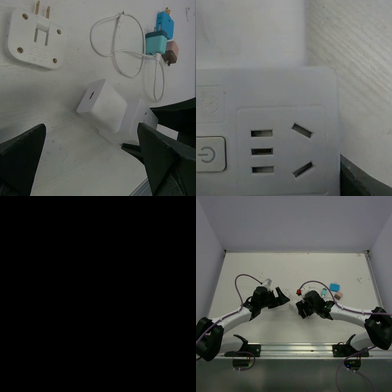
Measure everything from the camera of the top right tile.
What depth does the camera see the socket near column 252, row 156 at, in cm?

~11.3 centimeters.

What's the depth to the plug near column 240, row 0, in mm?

~131 millimeters.

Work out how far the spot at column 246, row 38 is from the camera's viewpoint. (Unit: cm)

~13.1 centimeters.

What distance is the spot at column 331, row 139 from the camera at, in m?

~0.116 meters.

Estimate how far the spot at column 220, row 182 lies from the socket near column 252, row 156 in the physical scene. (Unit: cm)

~1.4 centimeters.

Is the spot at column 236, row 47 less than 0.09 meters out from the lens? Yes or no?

No.

